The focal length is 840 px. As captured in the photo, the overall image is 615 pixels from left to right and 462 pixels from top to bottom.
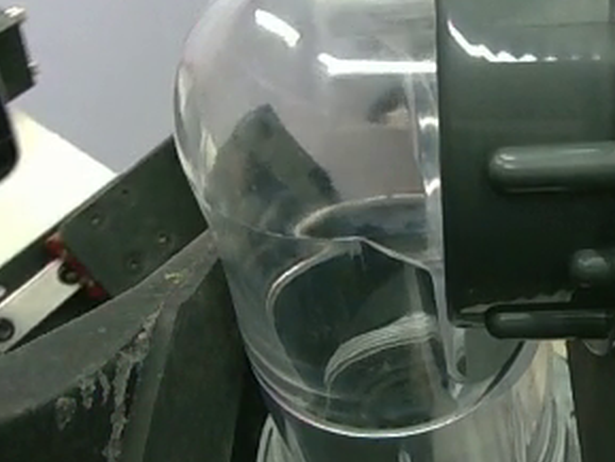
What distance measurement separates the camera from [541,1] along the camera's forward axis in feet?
0.266

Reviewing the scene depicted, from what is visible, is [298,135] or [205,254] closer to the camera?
[298,135]

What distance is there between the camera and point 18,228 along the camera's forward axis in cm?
22.5

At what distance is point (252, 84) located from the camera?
10.2 centimetres

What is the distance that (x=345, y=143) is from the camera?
98mm

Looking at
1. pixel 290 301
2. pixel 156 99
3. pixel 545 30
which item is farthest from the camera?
pixel 156 99

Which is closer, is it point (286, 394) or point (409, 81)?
point (409, 81)

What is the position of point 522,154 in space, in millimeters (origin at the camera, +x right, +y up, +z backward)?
(21, 7, -80)

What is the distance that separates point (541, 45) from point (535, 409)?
0.076m

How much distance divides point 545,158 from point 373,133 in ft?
0.076

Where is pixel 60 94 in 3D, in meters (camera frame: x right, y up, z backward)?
(-0.179, 0.101, -0.641)

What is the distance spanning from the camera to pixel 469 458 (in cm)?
13.1

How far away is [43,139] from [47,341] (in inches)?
5.67

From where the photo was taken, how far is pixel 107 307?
0.366 ft

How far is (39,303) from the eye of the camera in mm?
217

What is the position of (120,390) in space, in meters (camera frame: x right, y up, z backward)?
(-0.019, -0.016, -0.091)

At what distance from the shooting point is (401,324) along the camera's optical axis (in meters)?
0.112

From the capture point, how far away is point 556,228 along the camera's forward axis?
0.274ft

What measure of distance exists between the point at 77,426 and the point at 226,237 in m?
0.036

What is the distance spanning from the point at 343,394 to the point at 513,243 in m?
0.045

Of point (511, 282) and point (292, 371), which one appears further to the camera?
point (292, 371)

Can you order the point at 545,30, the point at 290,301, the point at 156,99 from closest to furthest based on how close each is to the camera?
the point at 545,30
the point at 290,301
the point at 156,99
